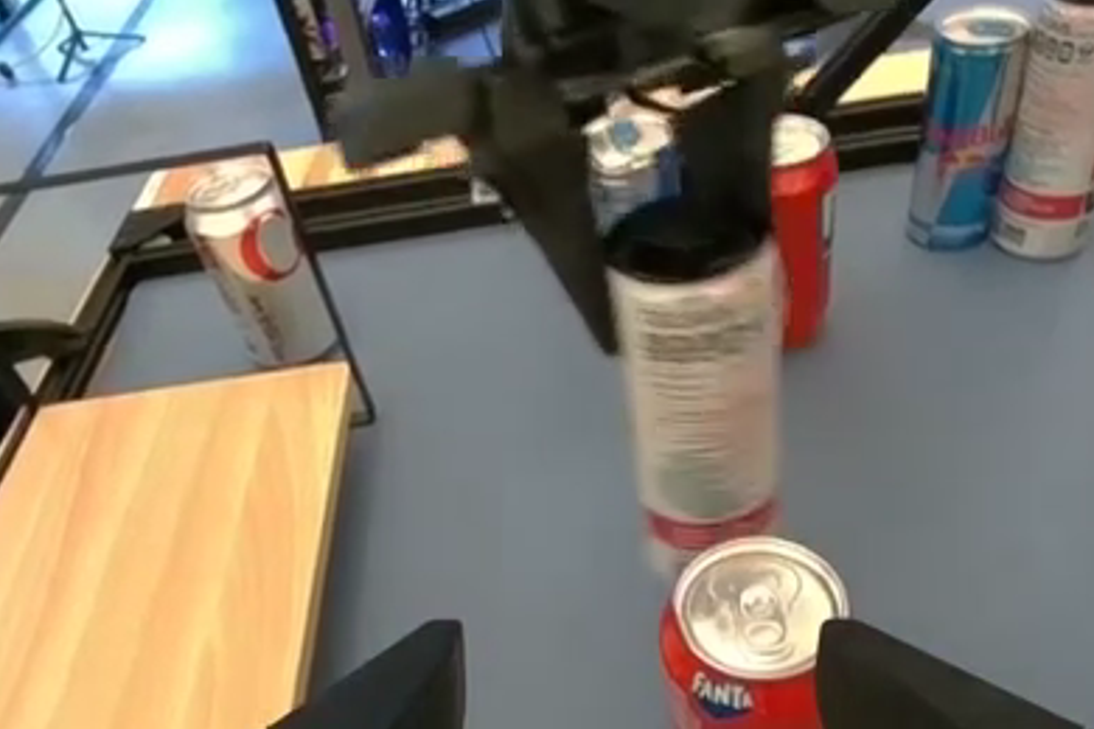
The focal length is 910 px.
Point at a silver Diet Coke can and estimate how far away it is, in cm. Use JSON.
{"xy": [239, 217], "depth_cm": 52.5}
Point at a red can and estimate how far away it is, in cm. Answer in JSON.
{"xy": [755, 595], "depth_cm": 28.9}
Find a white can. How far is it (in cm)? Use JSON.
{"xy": [1092, 35], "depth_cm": 48.0}
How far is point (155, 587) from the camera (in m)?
0.433
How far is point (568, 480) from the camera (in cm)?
50.6
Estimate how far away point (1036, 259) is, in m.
0.580
